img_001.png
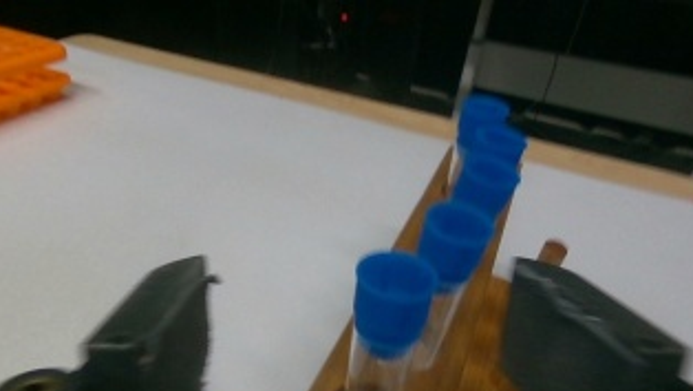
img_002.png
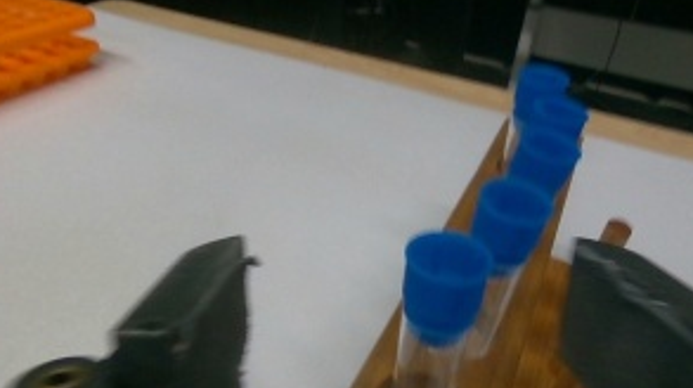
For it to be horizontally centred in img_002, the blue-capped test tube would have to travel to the left.
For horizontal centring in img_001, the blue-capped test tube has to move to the left.
